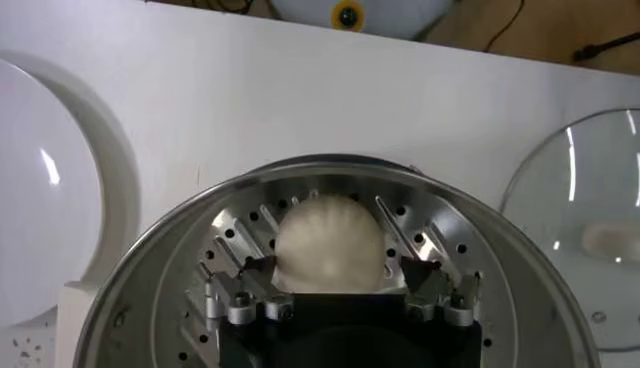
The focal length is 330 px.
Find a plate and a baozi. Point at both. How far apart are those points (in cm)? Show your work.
Plate: pixel (40, 200), depth ~ 38.8 cm
Baozi: pixel (330, 240), depth ~ 19.9 cm
Difference across the image ~ 34.3 cm
Depth difference = 38.8 - 19.9 = 18.9 cm
Total distance = sqrt(difference across the image**2 + depth difference**2) = sqrt(34.3**2 + 18.9**2) = 39.2 cm
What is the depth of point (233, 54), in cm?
36.9
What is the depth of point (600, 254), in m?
0.35
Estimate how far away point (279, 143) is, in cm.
38.1
